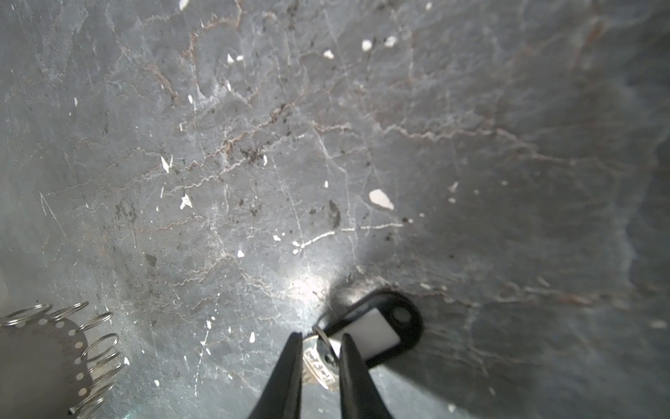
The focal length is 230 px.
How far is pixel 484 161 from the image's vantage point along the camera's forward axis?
0.217 feet

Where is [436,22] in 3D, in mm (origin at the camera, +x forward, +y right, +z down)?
(65, 32, -49)

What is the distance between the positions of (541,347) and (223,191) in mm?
132

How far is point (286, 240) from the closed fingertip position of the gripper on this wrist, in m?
0.043

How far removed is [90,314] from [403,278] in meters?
0.326

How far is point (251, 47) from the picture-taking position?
9.4 cm

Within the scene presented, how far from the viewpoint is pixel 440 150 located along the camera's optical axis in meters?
0.071

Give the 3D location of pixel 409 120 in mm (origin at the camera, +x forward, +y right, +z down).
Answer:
(73, 27, -26)

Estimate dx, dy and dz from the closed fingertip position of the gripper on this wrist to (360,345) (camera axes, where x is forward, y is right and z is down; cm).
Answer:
(-0.4, 1.4, -0.1)

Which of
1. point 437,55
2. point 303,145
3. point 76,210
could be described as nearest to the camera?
point 437,55

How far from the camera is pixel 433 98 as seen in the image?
2.71 inches

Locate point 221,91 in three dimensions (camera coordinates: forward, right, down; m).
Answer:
(0.106, -0.046, -0.050)

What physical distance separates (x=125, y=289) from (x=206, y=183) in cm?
14.4

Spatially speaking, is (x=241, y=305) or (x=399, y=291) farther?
(x=241, y=305)

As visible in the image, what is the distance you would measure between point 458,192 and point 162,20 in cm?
15.1

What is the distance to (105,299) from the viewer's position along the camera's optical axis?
21.7 centimetres

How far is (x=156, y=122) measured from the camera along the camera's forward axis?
13.2 centimetres

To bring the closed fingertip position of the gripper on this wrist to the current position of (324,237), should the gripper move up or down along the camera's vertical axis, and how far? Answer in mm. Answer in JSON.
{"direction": "up", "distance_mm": 40}

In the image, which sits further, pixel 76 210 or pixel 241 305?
pixel 76 210

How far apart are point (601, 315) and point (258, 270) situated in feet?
0.388

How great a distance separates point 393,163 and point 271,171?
0.169ft

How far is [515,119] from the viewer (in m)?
0.061

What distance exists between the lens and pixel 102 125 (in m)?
0.160

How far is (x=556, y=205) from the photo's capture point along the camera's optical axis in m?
0.061

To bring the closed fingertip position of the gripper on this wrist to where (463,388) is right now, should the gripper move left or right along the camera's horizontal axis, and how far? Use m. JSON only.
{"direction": "right", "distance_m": 0.048}

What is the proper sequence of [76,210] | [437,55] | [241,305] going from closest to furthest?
[437,55]
[241,305]
[76,210]

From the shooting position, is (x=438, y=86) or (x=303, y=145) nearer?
(x=438, y=86)
